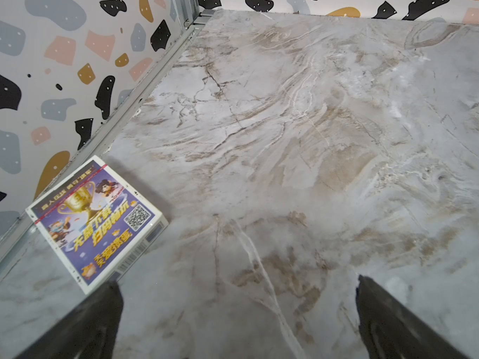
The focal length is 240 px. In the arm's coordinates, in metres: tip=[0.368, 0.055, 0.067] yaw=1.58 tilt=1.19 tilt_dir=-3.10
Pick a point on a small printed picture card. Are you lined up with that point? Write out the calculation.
Small printed picture card: pixel (94, 226)
Going straight down, the gripper lands at: (244, 318)
Error right in the image ≈ -0.104 m
Error up in the image ≈ 0.050 m
Image right, in the arm's axes = (cos(yaw), sin(yaw)) = (cos(1.58), sin(1.58)) = (-0.009, 1.000)
Image up, in the arm's axes = (-sin(yaw), cos(yaw)) = (-1.000, -0.009)
Move = error right × image right + error up × image up = -0.104 × (-0.009, 1.000) + 0.050 × (-1.000, -0.009) = (-0.049, -0.104) m
Target = tip + move = (0.368, 0.055) + (-0.049, -0.104) = (0.319, -0.049) m
Distance to move = √((-0.049)² + (-0.104)²) = 0.115 m
Lined up (within 0.02 m)? 0.115 ≥ 0.02, so no
